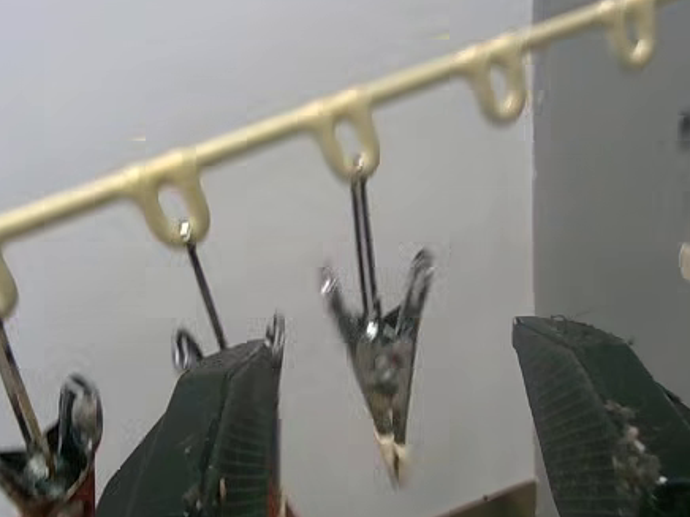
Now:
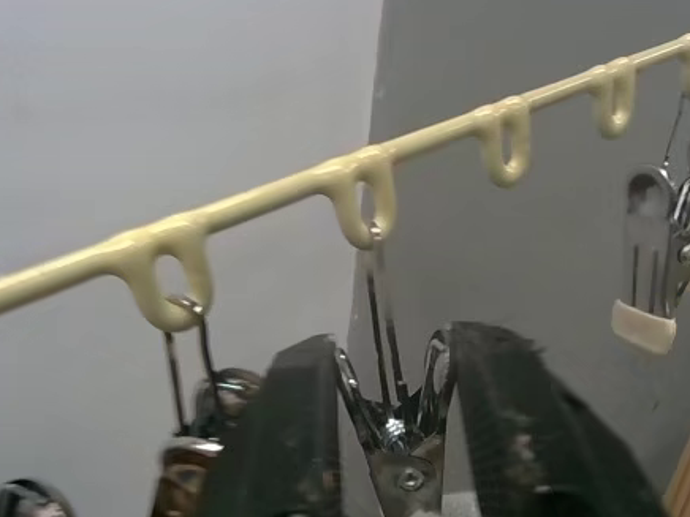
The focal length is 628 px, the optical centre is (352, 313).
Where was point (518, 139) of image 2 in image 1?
moved
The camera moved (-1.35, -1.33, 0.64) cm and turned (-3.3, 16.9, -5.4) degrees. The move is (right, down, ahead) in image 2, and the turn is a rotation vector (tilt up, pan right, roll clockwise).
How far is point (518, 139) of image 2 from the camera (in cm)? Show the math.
Match in image 1: it moved, so can't triangulate
Depth ≈ 15.1 cm
